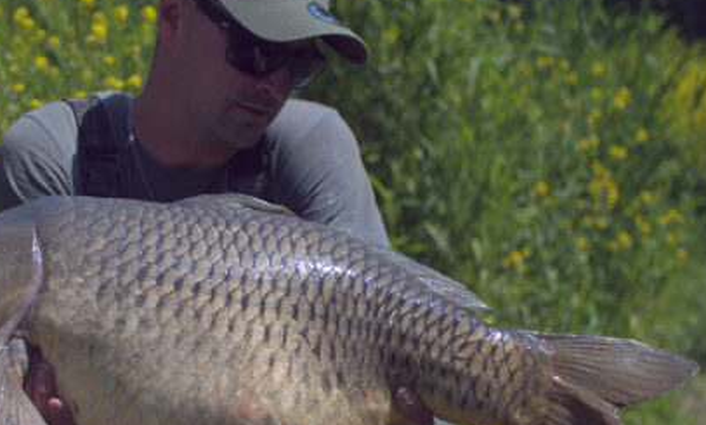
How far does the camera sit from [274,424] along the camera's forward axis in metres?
1.72

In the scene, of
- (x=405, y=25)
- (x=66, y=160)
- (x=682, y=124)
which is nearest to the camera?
(x=66, y=160)

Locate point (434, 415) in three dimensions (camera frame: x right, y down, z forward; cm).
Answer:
(12, 30, 192)

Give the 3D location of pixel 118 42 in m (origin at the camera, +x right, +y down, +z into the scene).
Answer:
(-0.69, -0.50, 3.75)

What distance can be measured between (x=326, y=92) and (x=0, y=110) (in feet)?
5.74

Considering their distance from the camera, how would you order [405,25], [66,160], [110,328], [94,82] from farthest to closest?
[405,25] → [94,82] → [66,160] → [110,328]

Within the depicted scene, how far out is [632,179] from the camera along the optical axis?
558 cm

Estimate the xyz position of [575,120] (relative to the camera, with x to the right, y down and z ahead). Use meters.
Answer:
(0.90, -0.38, 5.39)

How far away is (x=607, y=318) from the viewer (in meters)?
5.01

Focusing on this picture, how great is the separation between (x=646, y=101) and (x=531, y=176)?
136cm

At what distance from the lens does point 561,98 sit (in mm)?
5413

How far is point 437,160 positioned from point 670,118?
1.68 metres

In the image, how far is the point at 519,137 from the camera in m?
4.76

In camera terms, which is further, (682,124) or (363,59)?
(682,124)

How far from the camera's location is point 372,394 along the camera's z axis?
6.05 ft

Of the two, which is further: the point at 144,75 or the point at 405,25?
the point at 405,25

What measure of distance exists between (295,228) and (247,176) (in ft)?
1.88

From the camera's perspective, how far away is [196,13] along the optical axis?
7.69ft

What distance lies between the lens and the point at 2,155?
7.39ft

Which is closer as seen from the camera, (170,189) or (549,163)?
(170,189)

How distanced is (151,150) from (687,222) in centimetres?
491

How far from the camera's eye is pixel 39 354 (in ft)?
5.70

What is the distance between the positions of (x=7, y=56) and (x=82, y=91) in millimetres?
313
